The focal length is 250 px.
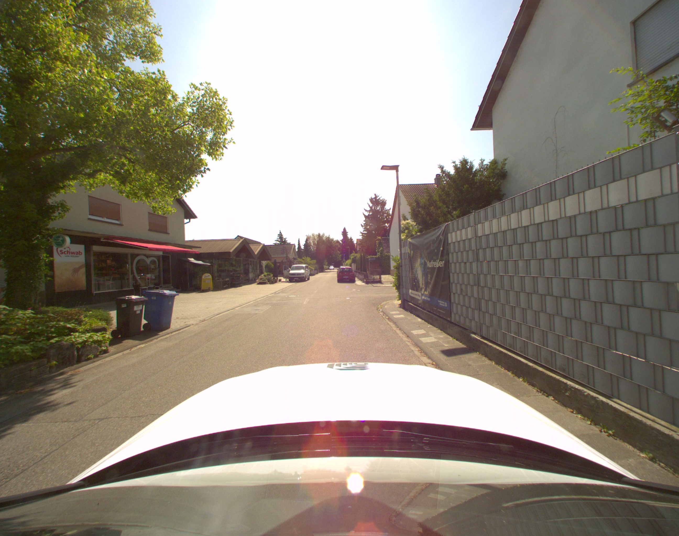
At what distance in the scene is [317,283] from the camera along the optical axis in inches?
931

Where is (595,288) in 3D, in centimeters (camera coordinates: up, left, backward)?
(-20, -227, -229)

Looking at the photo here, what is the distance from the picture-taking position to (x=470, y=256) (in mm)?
4412

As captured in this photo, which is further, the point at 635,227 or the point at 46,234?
the point at 46,234

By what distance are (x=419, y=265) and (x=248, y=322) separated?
17.3ft

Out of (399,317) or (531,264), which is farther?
(399,317)

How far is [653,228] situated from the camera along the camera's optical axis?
186 centimetres

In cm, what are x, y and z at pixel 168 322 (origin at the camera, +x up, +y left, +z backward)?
(-156, 493, -710)

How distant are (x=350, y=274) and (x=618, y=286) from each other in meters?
22.7

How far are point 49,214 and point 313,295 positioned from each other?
10177 mm

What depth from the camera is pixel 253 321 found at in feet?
25.4

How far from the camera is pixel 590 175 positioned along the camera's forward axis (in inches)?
90.1

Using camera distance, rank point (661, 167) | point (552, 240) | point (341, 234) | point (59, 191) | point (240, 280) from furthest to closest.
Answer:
point (341, 234) → point (240, 280) → point (59, 191) → point (552, 240) → point (661, 167)

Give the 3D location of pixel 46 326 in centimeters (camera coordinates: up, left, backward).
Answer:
(-109, 548, -467)

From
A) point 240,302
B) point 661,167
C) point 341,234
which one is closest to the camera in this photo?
point 661,167

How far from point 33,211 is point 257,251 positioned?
23595 millimetres

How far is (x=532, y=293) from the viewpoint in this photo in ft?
9.93

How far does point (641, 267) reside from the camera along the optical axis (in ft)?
6.40

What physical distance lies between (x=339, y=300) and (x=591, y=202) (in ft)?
32.0

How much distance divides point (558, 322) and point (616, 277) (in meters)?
0.74

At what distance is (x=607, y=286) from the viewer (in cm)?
219

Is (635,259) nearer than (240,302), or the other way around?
(635,259)

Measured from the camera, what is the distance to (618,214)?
2.08 m
